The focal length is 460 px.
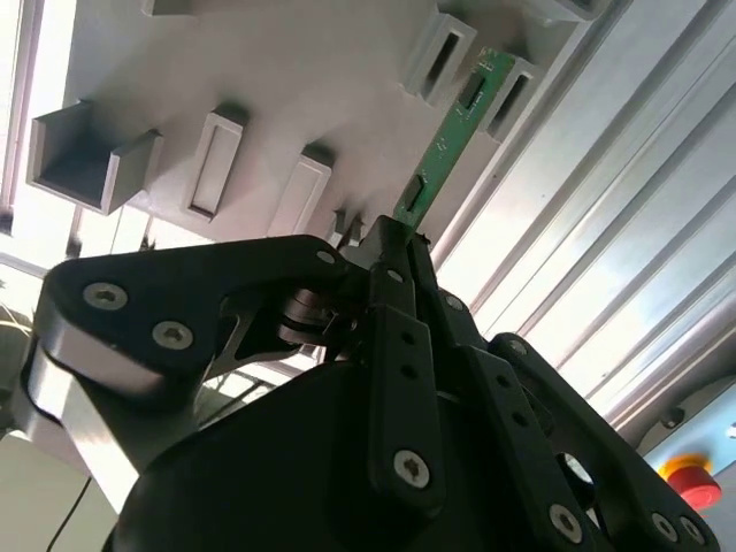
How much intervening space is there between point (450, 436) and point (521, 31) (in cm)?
19.5

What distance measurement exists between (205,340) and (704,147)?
0.896 feet

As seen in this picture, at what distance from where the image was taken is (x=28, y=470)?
46.06 inches

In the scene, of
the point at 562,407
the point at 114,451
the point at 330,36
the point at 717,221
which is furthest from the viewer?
the point at 717,221

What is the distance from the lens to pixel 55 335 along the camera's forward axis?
2.74 inches

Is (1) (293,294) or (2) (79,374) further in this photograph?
(1) (293,294)

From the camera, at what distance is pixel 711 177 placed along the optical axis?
24.7cm

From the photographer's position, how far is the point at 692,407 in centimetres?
30.7

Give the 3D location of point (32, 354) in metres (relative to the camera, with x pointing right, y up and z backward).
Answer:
(-0.056, -0.014, -0.076)

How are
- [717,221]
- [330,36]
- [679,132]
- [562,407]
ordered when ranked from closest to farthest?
[562,407] < [330,36] < [679,132] < [717,221]

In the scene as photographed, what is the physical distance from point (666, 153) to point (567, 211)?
0.186 feet

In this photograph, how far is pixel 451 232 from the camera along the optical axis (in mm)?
266

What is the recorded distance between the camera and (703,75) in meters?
0.221

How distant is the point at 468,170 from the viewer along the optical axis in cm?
24.1

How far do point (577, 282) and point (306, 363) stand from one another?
0.619 feet

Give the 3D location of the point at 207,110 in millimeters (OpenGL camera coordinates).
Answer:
(-79, 81, -226)

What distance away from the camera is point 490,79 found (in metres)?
0.150

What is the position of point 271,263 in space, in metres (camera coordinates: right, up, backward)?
(-0.021, 0.002, -0.104)

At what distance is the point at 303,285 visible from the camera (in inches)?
4.22

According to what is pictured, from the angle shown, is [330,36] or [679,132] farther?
[679,132]

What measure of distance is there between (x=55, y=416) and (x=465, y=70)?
0.684ft

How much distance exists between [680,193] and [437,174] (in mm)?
178

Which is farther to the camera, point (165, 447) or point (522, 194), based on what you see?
point (522, 194)
